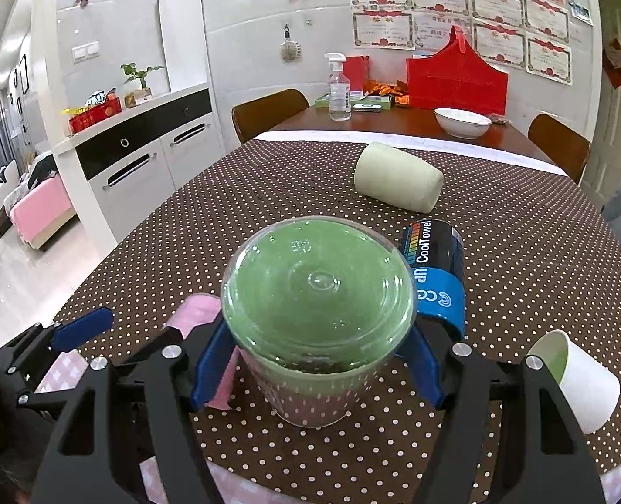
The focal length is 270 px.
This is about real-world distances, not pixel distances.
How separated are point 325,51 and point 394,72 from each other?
0.341 m

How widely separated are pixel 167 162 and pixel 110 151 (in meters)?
0.351

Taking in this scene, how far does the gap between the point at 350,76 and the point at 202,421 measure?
119.0 cm

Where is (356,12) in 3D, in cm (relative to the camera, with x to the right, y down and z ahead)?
(20.1, -105.4, 82.7)

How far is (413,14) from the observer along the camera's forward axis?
0.751m

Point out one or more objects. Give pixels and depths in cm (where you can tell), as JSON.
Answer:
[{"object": "white paper cup", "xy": [576, 378]}, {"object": "bowl", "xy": [463, 122], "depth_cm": 54.4}, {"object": "black-and-blue CoolTowel can", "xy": [439, 265], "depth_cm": 18.3}, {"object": "pale cream cup", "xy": [398, 176], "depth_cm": 31.6}, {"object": "dotted tablecloth", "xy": [271, 187], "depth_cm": 43.4}]

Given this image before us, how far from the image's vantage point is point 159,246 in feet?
1.112

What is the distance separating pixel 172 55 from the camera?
1170 mm

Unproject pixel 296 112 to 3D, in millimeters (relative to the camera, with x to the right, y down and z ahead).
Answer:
(-59, -542, 954)

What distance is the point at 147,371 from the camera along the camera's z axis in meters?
0.066

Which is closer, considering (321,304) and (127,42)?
(321,304)

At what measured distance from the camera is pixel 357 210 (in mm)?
361

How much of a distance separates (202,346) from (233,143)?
5.401 feet

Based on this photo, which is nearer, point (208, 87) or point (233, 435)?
point (233, 435)

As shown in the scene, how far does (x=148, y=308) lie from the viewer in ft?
0.837

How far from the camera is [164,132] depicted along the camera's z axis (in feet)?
3.581

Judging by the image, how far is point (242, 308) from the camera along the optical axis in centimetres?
9.1

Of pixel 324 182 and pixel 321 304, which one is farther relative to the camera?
pixel 324 182
